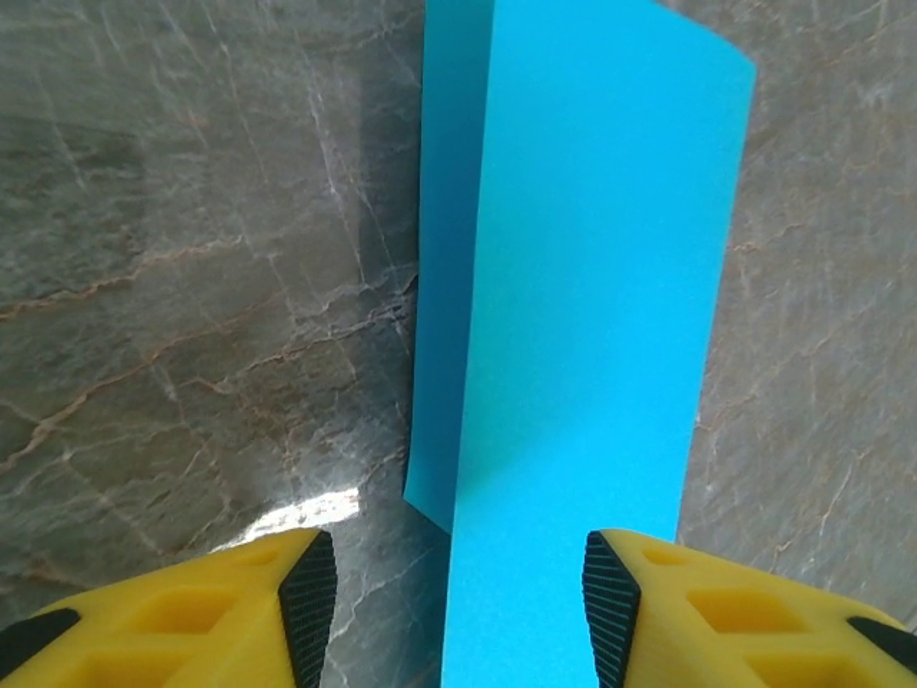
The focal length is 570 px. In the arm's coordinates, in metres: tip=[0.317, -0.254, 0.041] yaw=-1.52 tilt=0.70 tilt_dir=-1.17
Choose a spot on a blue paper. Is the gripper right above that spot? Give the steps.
Blue paper: pixel (616, 108)
Spot straight below the gripper: (374, 492)
Error right in the picture ≈ 0.048 m
Error up in the picture ≈ 0.075 m
Picture right, in the arm's axes = (cos(yaw), sin(yaw)) = (cos(-1.52), sin(-1.52)) = (0.051, -0.999)
Picture up, in the arm's axes = (-sin(yaw), cos(yaw)) = (0.999, 0.051)
Move = error right · picture right + error up · picture up = 0.048 · (0.051, -0.999) + 0.075 · (0.999, 0.051) = (0.077, -0.044) m
Target = tip + move = (0.317, -0.254) + (0.077, -0.044) = (0.394, -0.298) m
Length of the move = √(0.077² + (-0.044)²) = 0.089 m
Lined up (within 0.02 m)? 0.089 ≥ 0.02, so no
